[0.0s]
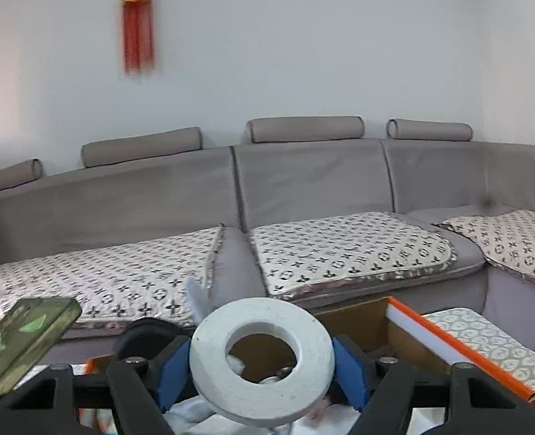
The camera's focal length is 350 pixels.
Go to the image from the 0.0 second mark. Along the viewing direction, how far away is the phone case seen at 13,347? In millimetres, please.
About 104 millimetres

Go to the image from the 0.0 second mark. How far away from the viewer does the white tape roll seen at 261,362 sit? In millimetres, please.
About 211 millimetres

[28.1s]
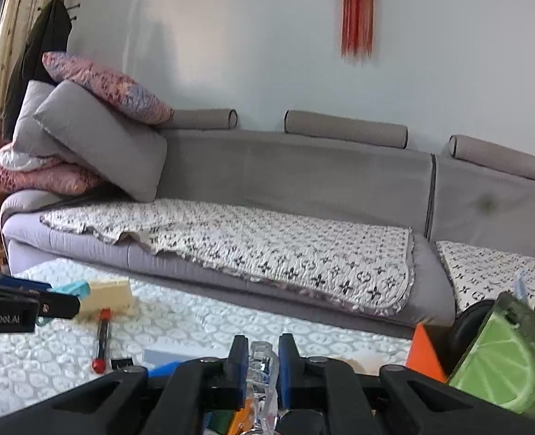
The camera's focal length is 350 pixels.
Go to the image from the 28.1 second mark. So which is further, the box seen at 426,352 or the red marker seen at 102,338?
The red marker

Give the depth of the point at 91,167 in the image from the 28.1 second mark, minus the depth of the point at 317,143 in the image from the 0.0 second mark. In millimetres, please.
-210 millimetres

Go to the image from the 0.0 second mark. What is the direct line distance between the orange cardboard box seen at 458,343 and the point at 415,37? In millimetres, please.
About 1510 millimetres

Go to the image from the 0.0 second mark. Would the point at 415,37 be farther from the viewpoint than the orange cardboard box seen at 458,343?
Yes

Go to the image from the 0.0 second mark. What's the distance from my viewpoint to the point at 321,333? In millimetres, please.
About 104 millimetres

